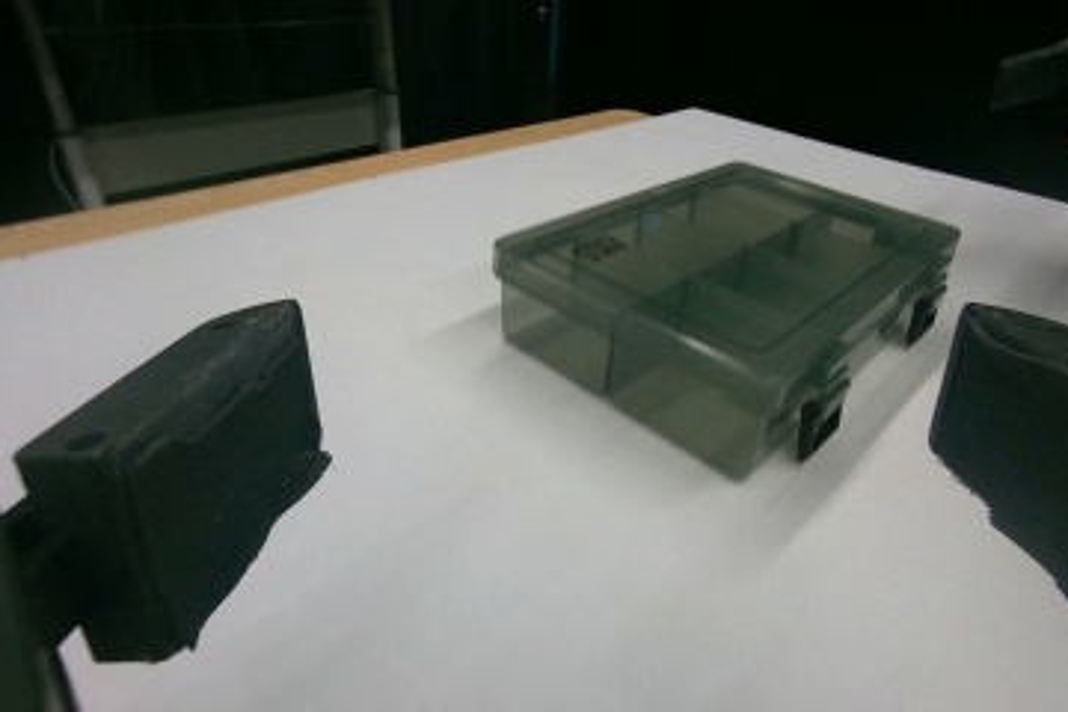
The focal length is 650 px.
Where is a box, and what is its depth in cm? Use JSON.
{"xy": [719, 298], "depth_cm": 25.1}
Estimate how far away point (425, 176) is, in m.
0.463
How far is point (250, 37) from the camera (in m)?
1.462
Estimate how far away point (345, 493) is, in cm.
20.8
